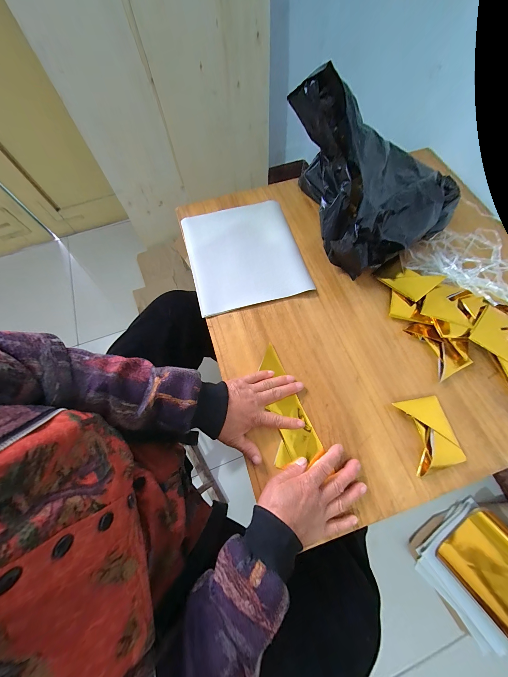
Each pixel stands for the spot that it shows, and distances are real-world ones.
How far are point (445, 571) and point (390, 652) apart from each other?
24.4 cm

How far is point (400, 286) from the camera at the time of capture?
0.43m

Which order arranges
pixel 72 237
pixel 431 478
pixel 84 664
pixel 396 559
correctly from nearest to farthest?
pixel 84 664
pixel 431 478
pixel 396 559
pixel 72 237

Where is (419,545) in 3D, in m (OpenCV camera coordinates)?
(0.467, 0.586, 0.658)

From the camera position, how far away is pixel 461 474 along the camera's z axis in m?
0.33

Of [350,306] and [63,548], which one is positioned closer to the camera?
[63,548]

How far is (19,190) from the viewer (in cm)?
85.6

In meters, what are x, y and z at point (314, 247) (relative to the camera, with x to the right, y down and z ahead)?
(0.125, -0.190, 0.485)

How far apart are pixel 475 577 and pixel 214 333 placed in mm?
947

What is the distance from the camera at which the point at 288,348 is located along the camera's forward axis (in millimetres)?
406

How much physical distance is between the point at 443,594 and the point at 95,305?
60.20 inches

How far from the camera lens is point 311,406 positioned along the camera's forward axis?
0.37m

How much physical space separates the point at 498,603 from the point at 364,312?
0.86 meters

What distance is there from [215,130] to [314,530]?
122.2cm

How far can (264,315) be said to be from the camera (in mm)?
430

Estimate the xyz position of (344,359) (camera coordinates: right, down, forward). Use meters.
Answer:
(0.154, 0.037, 0.399)

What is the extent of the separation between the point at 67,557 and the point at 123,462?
80 mm

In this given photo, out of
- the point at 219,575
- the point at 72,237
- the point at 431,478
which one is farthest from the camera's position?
the point at 72,237

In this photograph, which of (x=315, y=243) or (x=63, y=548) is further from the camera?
(x=315, y=243)

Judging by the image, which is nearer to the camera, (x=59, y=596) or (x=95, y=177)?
(x=59, y=596)

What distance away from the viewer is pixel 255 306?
43.6cm

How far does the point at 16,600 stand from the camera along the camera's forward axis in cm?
13.4

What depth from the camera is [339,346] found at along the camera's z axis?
0.41 metres
